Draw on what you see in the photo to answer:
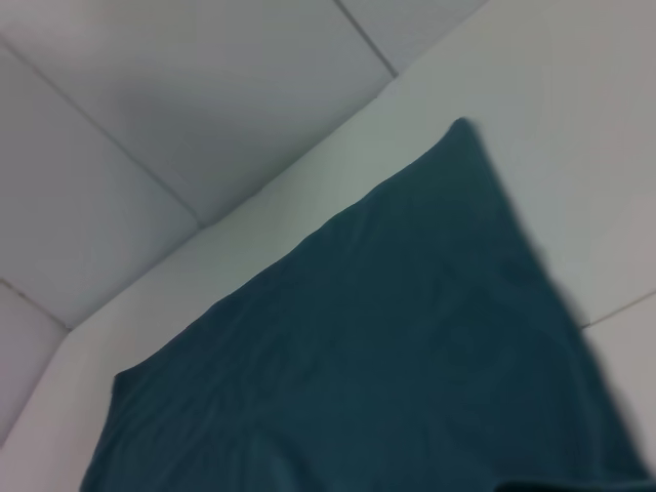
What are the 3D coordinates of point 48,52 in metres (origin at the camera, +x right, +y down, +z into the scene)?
(-0.383, -0.264, 0.843)

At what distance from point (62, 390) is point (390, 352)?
700 mm

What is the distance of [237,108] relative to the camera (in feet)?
2.884

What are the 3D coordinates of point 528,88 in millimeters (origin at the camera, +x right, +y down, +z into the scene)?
(180, -148, 578)

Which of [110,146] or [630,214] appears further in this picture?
[110,146]

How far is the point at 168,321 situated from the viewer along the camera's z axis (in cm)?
83.2

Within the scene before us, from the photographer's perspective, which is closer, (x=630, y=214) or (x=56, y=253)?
(x=630, y=214)

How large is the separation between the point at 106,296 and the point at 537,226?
35.20 inches

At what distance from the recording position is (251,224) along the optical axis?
86.6cm

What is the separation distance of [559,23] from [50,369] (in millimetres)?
952

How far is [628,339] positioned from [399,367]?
154 mm

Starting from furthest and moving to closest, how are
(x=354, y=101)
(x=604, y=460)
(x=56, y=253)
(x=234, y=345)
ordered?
(x=56, y=253) > (x=354, y=101) > (x=234, y=345) > (x=604, y=460)

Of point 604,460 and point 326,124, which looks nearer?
point 604,460

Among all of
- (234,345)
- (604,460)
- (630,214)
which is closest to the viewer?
(604,460)

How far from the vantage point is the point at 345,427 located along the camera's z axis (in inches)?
16.51

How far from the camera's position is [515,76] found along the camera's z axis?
616 millimetres

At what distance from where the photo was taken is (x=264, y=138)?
2.964 feet

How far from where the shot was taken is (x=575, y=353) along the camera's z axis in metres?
0.332

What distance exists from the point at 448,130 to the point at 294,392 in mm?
307

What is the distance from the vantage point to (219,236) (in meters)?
0.932

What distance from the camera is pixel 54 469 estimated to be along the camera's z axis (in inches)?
29.67

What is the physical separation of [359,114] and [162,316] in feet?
1.286

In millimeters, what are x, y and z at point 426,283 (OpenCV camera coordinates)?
(70, 26, 469)
